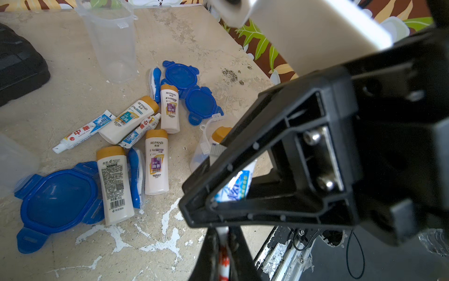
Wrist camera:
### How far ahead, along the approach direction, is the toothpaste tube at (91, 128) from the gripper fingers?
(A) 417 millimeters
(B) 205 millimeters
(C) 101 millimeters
B

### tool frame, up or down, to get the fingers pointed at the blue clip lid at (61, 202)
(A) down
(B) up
A

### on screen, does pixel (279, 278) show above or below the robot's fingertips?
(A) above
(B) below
B

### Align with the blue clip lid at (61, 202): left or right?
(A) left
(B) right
A

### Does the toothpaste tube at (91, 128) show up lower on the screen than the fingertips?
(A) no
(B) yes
A

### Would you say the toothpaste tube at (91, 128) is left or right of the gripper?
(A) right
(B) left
B

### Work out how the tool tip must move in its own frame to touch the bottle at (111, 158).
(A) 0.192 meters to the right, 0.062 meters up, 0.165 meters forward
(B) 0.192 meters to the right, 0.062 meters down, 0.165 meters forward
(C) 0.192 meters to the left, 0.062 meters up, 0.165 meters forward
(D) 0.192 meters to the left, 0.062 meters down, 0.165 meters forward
D

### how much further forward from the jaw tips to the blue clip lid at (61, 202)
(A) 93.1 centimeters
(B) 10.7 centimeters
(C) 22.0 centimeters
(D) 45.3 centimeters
B

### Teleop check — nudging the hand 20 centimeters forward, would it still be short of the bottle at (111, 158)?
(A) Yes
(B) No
B

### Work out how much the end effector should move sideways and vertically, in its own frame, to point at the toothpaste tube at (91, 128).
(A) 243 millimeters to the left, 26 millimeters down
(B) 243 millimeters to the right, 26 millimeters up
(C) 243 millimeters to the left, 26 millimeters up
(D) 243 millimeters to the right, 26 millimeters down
A

